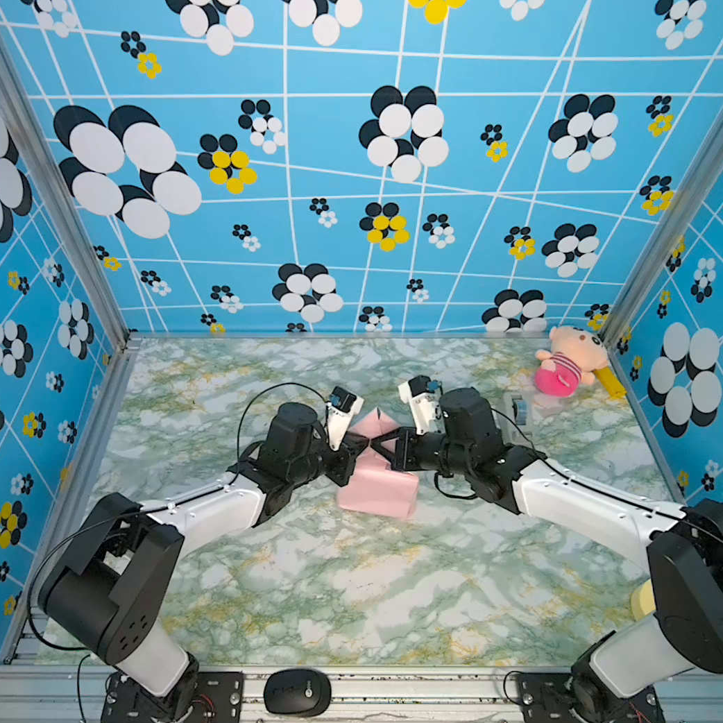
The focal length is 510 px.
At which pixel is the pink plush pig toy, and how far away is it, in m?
(574, 356), 1.095 m
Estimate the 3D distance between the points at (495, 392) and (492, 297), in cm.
23.2
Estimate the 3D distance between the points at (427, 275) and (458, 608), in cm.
68.4
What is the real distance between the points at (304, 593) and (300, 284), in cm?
65.4
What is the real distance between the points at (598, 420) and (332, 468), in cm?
62.4
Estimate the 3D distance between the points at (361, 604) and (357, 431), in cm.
28.4
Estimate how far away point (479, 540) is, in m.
0.910
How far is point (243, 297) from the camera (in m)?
1.199
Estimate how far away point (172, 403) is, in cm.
110.6
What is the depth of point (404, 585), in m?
0.864
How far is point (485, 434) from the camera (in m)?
0.682
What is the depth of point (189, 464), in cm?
101.3
